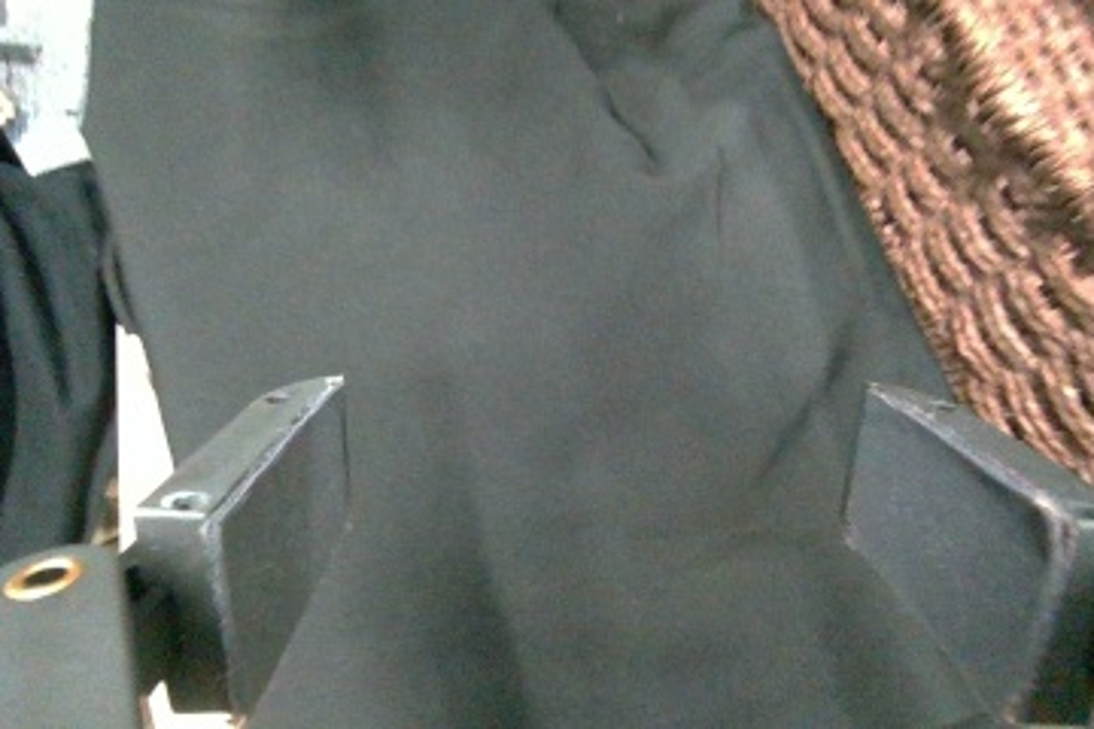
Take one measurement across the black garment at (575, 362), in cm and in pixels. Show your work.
Actual size: about 21.4 cm
Opposite edges: (153, 362), (934, 362)
Size in pixels = 934 - 153 = 781 px
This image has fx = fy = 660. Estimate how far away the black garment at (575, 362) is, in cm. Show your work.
Depth = focal length * actual size / size in pixels = 660 * 21.4 / 781 = 18.1 cm
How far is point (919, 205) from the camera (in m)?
0.205
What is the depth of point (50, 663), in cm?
5.1
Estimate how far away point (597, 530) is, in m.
0.159
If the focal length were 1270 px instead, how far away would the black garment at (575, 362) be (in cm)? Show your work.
Depth = focal length * actual size / size in pixels = 1270 * 21.4 / 781 = 34.8 cm
